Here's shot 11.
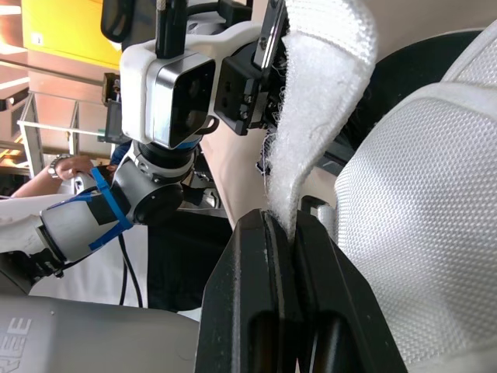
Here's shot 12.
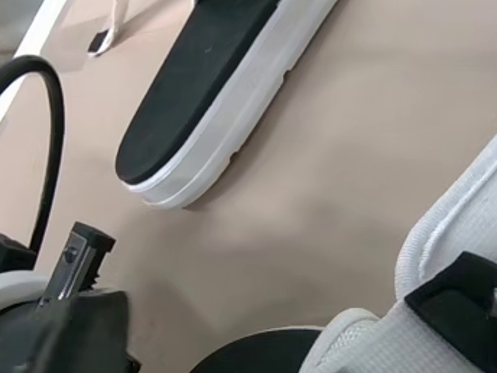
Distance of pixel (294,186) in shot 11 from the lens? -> 7.4 centimeters
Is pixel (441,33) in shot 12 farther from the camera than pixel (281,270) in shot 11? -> Yep
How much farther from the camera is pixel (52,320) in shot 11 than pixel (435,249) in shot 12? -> 11.9 centimeters
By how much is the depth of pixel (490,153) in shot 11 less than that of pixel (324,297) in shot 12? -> 9.9 centimeters
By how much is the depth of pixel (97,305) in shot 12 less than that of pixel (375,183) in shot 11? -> 5.5 centimeters
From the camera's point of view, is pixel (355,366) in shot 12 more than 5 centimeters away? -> Yep
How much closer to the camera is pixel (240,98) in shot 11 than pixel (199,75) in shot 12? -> 8.7 centimeters
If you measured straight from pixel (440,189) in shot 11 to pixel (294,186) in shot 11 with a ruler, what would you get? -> 6.7 centimeters
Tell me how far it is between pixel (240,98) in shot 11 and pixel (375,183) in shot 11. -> 8.9 centimeters
